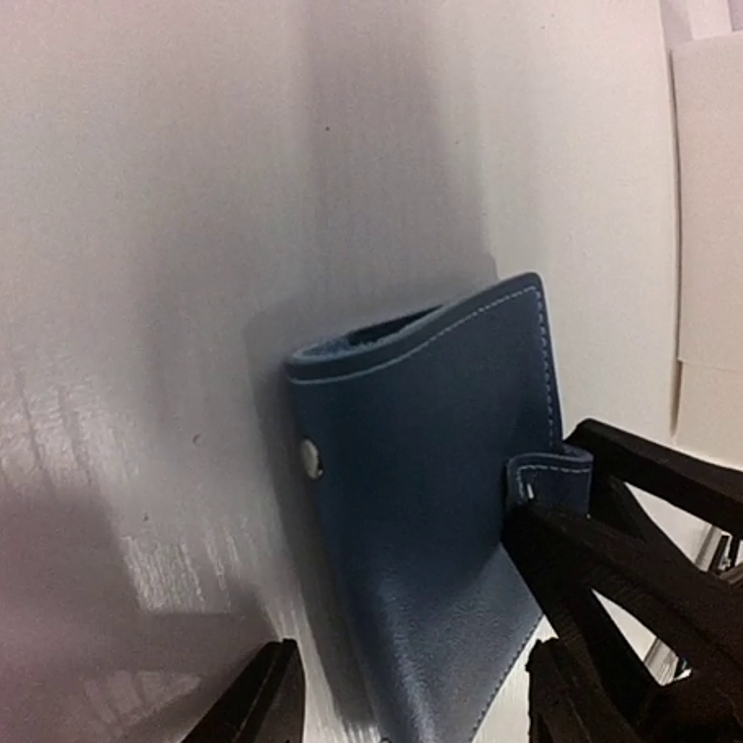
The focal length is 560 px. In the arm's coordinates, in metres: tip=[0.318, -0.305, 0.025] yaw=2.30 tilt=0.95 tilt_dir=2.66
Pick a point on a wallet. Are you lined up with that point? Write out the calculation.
Wallet: pixel (430, 417)
Spot straight below the gripper: (378, 655)
Error right in the image ≈ 0.013 m
Error up in the image ≈ 0.045 m
Image right, in the arm's axes = (cos(yaw), sin(yaw)) = (cos(2.30), sin(2.30)) = (-0.666, 0.746)
Image up, in the arm's axes = (-sin(yaw), cos(yaw)) = (-0.746, -0.666)
Move = error right · image right + error up · image up = 0.013 · (-0.666, 0.746) + 0.045 · (-0.746, -0.666) = (-0.042, -0.020) m
Target = tip + move = (0.318, -0.305) + (-0.042, -0.020) = (0.276, -0.325) m
Length of the move = √((-0.042)² + (-0.020)²) = 0.047 m
Lined up (within 0.02 m)? 0.047 ≥ 0.02, so no
